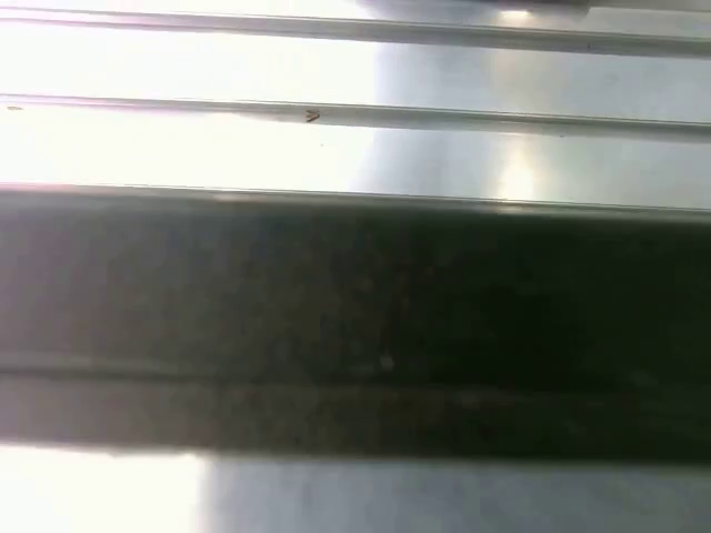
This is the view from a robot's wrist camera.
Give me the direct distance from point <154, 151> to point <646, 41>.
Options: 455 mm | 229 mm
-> 229 mm
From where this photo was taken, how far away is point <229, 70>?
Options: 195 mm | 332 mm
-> 195 mm
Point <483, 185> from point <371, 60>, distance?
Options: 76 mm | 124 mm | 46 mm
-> 76 mm
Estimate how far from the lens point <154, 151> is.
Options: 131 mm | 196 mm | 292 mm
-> 196 mm
